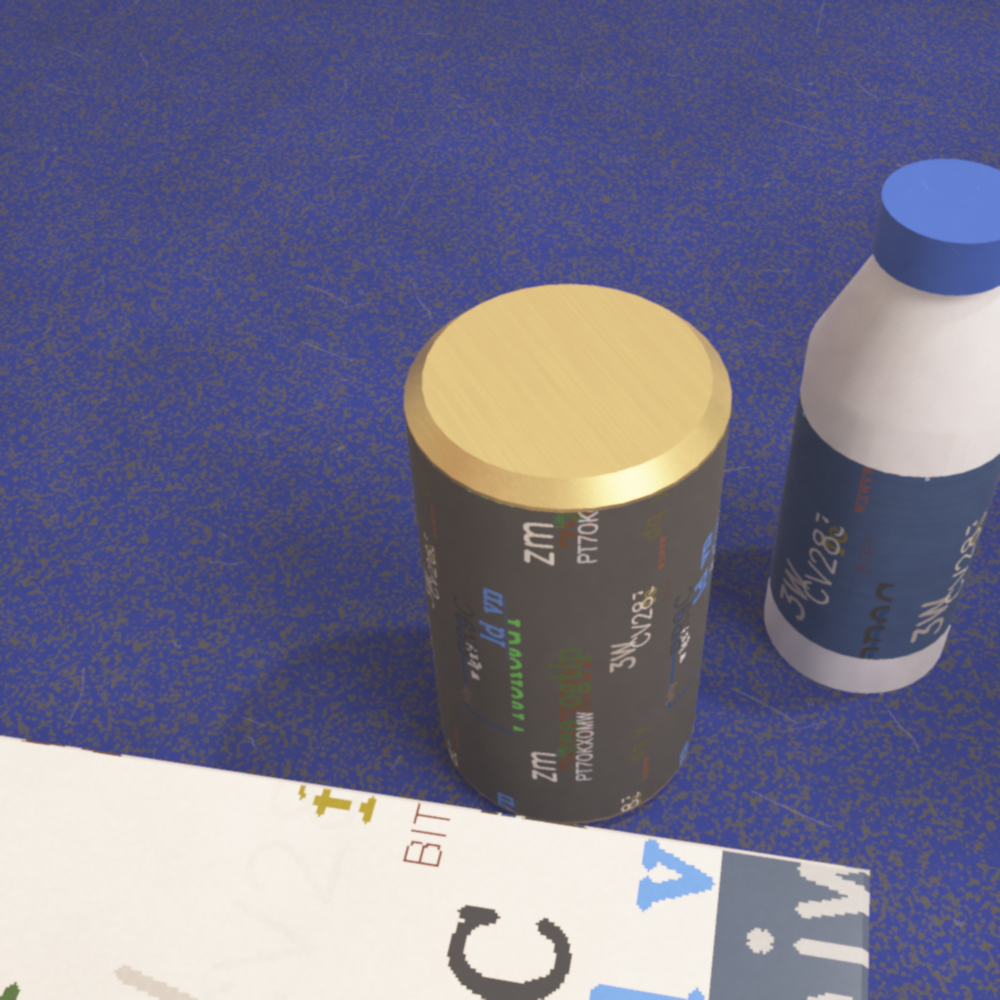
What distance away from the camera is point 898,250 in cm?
28.0

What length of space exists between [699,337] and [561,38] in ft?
1.217

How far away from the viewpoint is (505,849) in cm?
15.8

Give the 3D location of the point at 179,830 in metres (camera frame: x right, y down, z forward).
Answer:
(-0.038, 0.039, 0.161)

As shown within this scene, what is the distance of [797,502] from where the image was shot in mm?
336

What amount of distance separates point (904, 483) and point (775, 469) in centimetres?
11.6

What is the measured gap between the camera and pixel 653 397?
0.880 feet

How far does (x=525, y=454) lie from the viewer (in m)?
0.259

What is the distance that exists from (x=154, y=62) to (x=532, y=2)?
17.4 centimetres

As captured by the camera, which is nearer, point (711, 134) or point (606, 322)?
point (606, 322)

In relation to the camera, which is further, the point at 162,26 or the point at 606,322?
the point at 162,26

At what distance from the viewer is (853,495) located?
0.316m

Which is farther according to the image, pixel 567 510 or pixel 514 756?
pixel 514 756

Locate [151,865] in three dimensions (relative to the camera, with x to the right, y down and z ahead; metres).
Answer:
(-0.040, 0.042, 0.158)

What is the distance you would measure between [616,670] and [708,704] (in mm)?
80

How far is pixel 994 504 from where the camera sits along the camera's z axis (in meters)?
0.410

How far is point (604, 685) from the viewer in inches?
11.66
